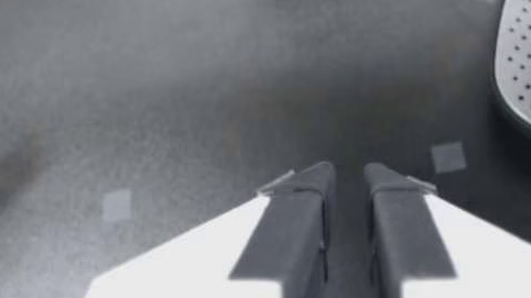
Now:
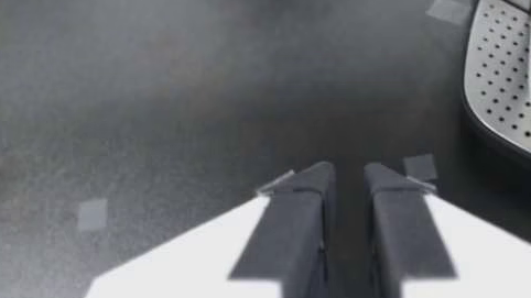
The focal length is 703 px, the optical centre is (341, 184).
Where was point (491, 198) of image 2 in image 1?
[523, 188]
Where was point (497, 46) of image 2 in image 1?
[530, 27]
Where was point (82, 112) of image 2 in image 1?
[105, 100]
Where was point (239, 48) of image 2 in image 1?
[262, 31]
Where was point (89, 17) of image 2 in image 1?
[111, 0]
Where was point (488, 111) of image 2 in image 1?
[520, 98]
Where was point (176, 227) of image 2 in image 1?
[200, 218]
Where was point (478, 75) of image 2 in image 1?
[510, 59]
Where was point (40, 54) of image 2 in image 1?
[63, 40]
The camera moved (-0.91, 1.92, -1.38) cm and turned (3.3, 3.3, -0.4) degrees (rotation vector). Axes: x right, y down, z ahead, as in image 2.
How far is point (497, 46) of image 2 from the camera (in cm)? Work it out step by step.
Same point in image 1: (530, 27)
Lens distortion: small
Corrected for the turn = (530, 27) rotated by (-3.3, -3.3, 0.4) degrees = (486, 72)
Parallax in y = 72 - 46 = 26 px
Pixels from centre = 72 - 184 = -112 px
Depth = (focal length * move down - pixels from centre * move ahead) / parallax = (703 * 1.92 - (-112) * (-1.38)) / 26 = (1349.76 - 154.56) / 26 = 1195.2 / 26 = 46.0 cm
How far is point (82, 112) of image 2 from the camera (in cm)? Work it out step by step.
Same point in image 1: (105, 100)
Lens distortion: small
Corrected for the turn = (105, 100) rotated by (-3.3, -3.3, 0.4) degrees = (61, 138)
Parallax in y = 138 - 112 = 26 px
Pixels from centre = 138 - 184 = -46 px
Depth = (focal length * move down - pixels from centre * move ahead) / parallax = (703 * 1.92 - (-46) * (-1.38)) / 26 = (1349.76 - 63.48) / 26 = 1286.28 / 26 = 49.5 cm
